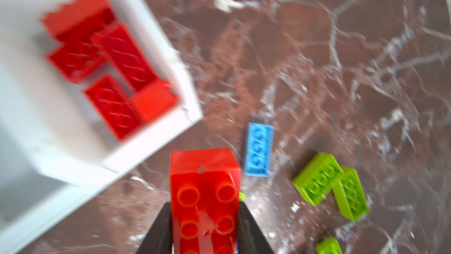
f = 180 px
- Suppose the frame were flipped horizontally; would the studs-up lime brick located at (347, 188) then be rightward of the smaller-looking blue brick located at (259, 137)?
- no
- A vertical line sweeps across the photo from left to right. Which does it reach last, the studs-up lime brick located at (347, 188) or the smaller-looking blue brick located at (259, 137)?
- the studs-up lime brick
